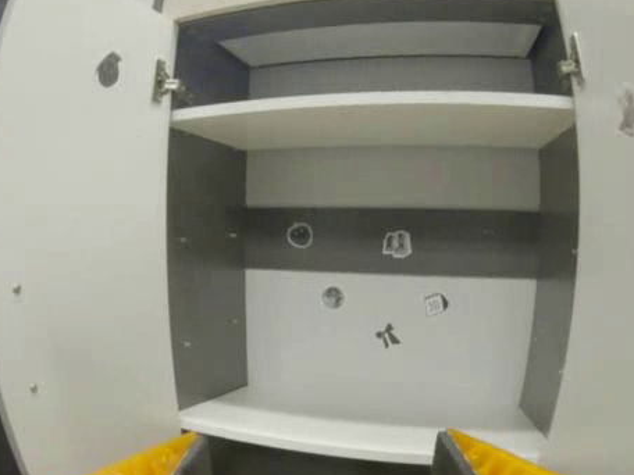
Check if the point @ column 384, row 246 is closer to camera than the point at column 291, row 127. Write 1 for yes and 0 for no.
Answer: 0
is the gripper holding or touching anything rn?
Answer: No, the fingers are apart with nothing visible between them.
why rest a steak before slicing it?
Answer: Resting helps it hold on to more of its juices when you cut it.
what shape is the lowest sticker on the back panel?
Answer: It's shaped like a ribbon bow with two tails.
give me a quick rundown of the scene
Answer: The view is into an open cabinet with white shelves, dark side panels and a door swung out on each side. The shelves look empty, but there are a few small stickers on the back panel and some on the doors. Two orange-tipped gripper fingers show at the bottom edge.
